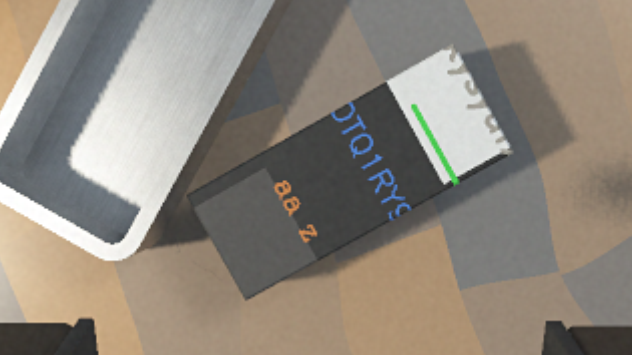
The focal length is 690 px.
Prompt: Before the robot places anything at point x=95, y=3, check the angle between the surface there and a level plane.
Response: 90°

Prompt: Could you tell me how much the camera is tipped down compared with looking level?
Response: 88°

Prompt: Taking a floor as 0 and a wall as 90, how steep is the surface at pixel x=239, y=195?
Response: 0°

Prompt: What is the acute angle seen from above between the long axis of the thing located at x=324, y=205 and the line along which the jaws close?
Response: 29°

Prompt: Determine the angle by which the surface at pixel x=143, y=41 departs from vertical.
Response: 90°

